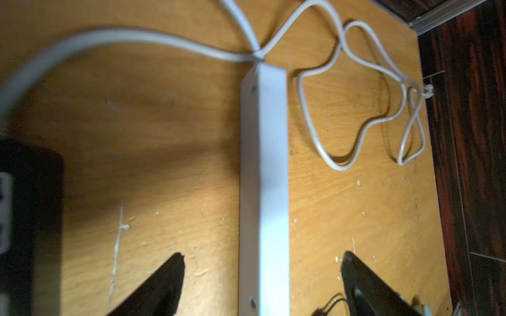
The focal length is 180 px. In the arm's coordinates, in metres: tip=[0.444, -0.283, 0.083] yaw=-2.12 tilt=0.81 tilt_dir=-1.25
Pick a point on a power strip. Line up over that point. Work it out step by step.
Power strip: pixel (264, 164)
Going straight down, the gripper lands at: (213, 230)
Offset right in the picture ≈ 0.022 m
Offset up in the picture ≈ 0.051 m
Picture right, in the arm's axes = (cos(yaw), sin(yaw)) = (cos(-2.12), sin(-2.12)) = (-0.522, -0.853)
Picture up, in the arm's axes = (-sin(yaw), cos(yaw)) = (0.853, -0.522)
Move = offset right * picture right + offset up * picture up = 0.022 * (-0.522, -0.853) + 0.051 * (0.853, -0.522) = (0.032, -0.045) m
Target = tip + move = (0.444, -0.283) + (0.032, -0.045) = (0.476, -0.328) m
Length of the move = sqrt(0.032^2 + (-0.045)^2) = 0.055 m
Lined up already (within 0.02 m)? 0.055 >= 0.02, so no
